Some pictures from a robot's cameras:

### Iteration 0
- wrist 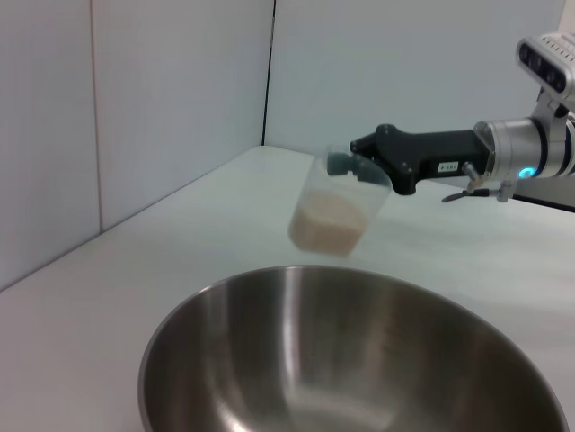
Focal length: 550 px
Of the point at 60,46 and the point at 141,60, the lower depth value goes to the point at 60,46.

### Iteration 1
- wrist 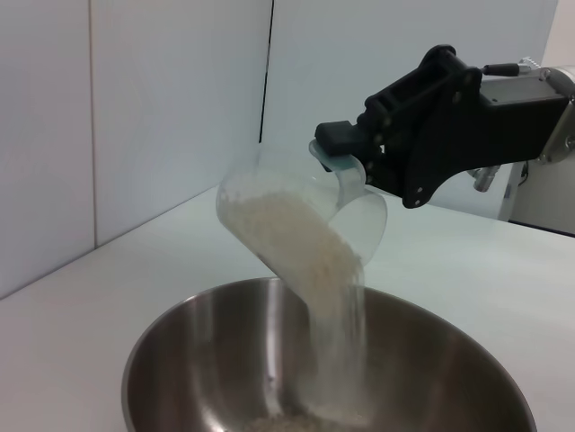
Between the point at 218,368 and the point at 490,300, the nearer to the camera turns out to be the point at 218,368.
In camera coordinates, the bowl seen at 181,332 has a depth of 0.345 m.

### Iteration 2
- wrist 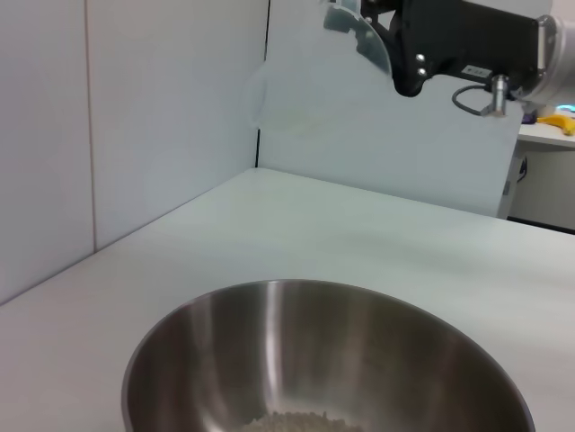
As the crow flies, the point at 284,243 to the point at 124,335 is 0.253 m.
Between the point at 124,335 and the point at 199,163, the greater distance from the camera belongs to the point at 199,163.
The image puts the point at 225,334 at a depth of 0.376 m.

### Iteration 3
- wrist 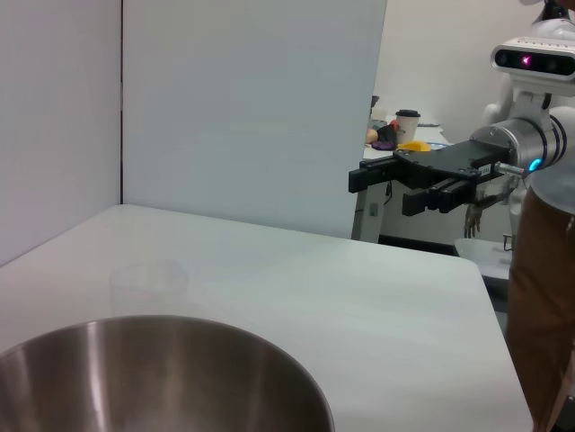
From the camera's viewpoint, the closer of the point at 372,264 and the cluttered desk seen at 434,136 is the point at 372,264.
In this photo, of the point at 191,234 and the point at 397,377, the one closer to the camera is the point at 397,377.
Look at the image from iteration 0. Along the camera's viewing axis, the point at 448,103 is 0.803 m out.
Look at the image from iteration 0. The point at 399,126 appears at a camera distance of 0.841 m.
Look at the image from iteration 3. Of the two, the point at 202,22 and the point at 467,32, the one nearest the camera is the point at 202,22.
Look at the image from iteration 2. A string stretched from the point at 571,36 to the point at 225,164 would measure 0.528 m.
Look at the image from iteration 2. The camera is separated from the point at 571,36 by 0.423 m.
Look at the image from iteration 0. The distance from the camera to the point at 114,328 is 0.448 m.
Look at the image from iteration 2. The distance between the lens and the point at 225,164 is 0.848 m.
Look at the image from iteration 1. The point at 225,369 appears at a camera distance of 0.375 m.
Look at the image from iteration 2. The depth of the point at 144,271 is 0.577 m.
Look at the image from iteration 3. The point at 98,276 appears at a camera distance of 0.670 m.
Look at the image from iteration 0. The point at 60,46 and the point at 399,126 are 0.521 m apart.
